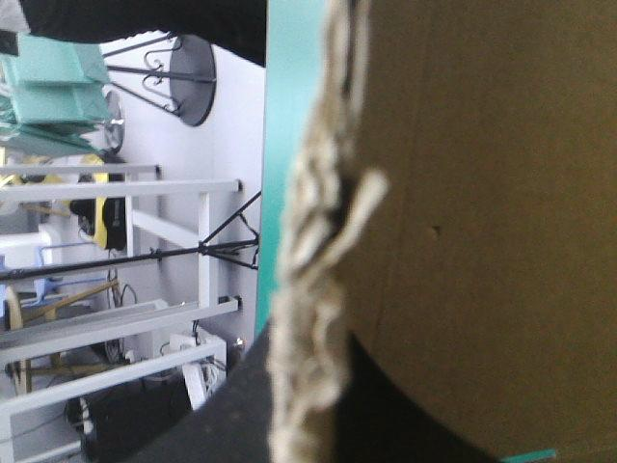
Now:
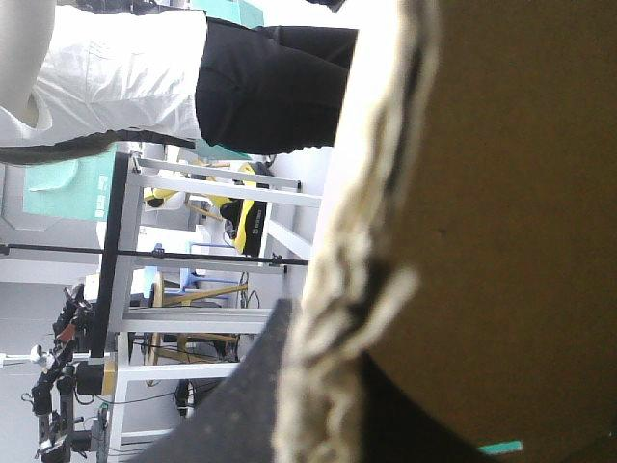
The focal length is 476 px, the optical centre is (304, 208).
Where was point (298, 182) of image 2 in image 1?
[156, 166]
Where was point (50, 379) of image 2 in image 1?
out of view
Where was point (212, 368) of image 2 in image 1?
[105, 379]
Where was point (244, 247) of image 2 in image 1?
[106, 242]
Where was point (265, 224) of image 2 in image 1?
[127, 214]
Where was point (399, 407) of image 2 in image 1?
on the gripper
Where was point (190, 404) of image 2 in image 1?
[86, 418]
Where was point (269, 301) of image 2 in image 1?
[146, 292]
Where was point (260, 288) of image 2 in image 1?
[134, 281]
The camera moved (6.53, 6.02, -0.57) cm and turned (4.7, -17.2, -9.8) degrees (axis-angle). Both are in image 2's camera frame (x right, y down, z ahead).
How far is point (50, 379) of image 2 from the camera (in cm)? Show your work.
In image 1: out of view, so can't triangulate
Depth ≈ 161.9 cm
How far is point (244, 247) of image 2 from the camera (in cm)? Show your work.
In image 1: (106, 242)
Lens distortion: small
With the camera's turn undone = (106, 242) rotated by (-4.7, 17.2, 9.8) degrees = (252, 257)
Parallax in y = 257 - 247 = 10 px
Pixels from centre = 257 - 208 = 49 px
Depth = (focal length × move down - pixels from centre × move ahead) / parallax = (476 × 6.02 - 49 × (-0.57)) / 10 = (2865.52 - (-27.93)) / 10 = 2893.45 / 10 = 289.3 cm
